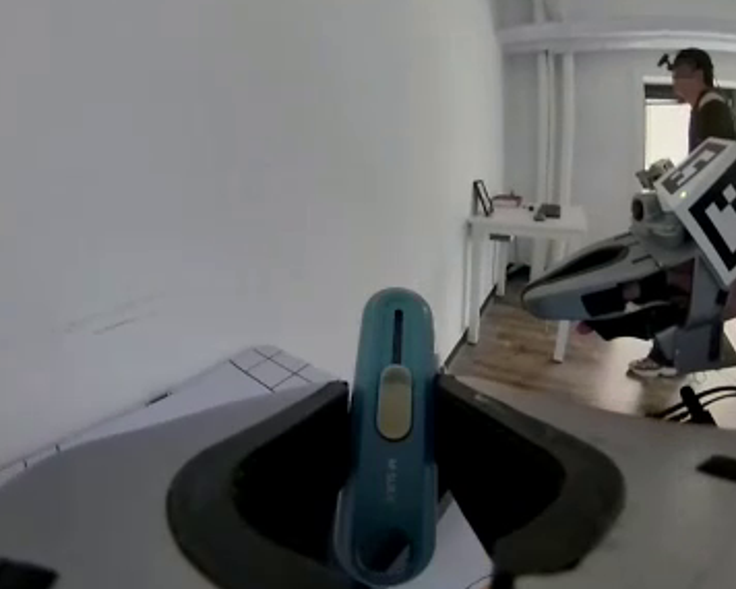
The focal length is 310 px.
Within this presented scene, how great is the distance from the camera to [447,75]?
1.06m

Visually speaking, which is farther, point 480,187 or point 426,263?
point 480,187

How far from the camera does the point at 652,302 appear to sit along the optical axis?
0.18m

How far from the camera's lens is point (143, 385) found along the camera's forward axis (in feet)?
1.35

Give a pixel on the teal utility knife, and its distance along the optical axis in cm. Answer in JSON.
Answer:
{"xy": [391, 420], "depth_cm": 10.3}

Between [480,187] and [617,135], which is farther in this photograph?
[617,135]

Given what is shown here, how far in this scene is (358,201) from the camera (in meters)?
0.75

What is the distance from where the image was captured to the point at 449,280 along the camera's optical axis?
55.24 inches

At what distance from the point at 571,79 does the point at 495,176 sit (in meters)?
1.06

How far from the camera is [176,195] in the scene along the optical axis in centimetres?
39.4

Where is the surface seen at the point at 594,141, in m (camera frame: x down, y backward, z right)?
(-1.107, -1.847, 1.743)

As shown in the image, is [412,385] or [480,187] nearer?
[412,385]

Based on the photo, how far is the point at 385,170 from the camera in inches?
32.09

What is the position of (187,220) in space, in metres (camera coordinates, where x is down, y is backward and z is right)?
(-0.101, -0.418, -0.269)

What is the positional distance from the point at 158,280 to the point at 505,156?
249.6 centimetres

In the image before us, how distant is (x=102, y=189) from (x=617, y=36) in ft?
9.09

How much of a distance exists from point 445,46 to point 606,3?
5.679 feet

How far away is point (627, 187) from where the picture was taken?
185.0cm
